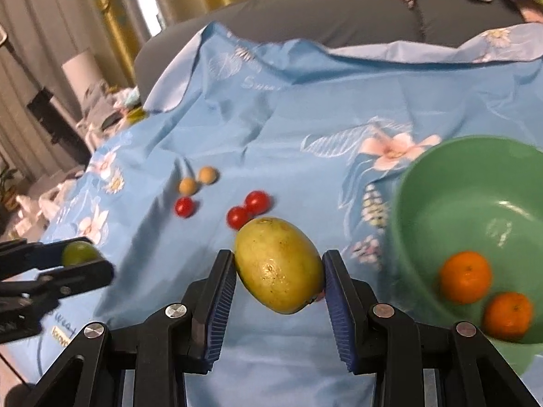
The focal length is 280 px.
Prompt: From the camera's point of view, which is nearer: the yellow-green mango at pixel 279,269 or the bowl at pixel 511,200?
Response: the yellow-green mango

Prompt: Can the hand, opened 0.013 m, get around the yellow-green mango at pixel 279,269? True or false?
Response: false

